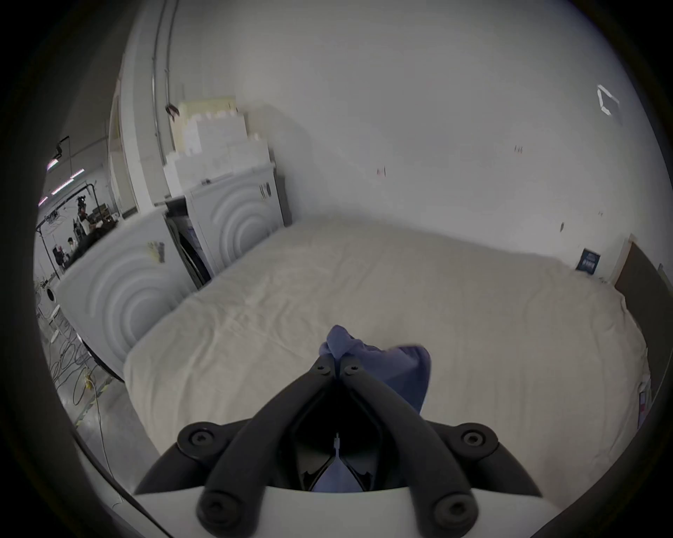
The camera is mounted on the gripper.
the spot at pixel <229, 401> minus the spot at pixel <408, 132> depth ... -39.3 centimetres.
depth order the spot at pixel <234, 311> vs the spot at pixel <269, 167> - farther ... The spot at pixel <269, 167>.
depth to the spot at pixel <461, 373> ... 33.0 centimetres.
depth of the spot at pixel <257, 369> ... 38.6 centimetres.
